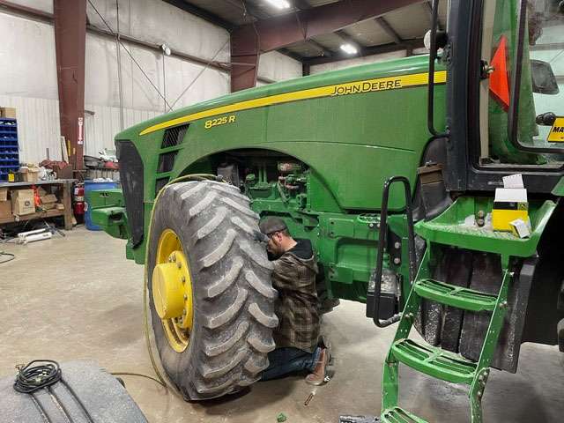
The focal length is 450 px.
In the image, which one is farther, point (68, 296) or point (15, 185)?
point (15, 185)

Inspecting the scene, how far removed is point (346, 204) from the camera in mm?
2580

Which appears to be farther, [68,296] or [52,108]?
[52,108]

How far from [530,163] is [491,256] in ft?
1.63

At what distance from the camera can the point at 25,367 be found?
5.50 ft

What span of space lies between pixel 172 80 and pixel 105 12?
7.73 ft

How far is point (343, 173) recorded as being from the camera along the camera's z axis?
8.41 feet

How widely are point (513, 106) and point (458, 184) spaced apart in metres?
0.37

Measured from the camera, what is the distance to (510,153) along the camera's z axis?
1.95 meters

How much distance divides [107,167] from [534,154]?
9166 mm

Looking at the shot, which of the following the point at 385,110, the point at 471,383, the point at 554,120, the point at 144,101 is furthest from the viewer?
the point at 144,101

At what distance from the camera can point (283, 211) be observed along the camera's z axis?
3004 millimetres

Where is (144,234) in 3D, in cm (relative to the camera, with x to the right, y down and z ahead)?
(-121, 21, 396)

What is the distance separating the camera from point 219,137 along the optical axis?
10.4ft

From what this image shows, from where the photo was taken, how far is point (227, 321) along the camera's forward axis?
216 centimetres

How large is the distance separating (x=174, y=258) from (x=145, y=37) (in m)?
9.61

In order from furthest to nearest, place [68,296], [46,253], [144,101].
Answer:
[144,101]
[46,253]
[68,296]

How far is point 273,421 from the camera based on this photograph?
2.43m

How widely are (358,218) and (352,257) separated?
252 mm

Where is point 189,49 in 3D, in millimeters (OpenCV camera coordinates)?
(-2498, -4345, 12047)

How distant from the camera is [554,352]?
332cm

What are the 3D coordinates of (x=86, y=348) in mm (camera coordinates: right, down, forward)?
(-1462, 1027, 3359)
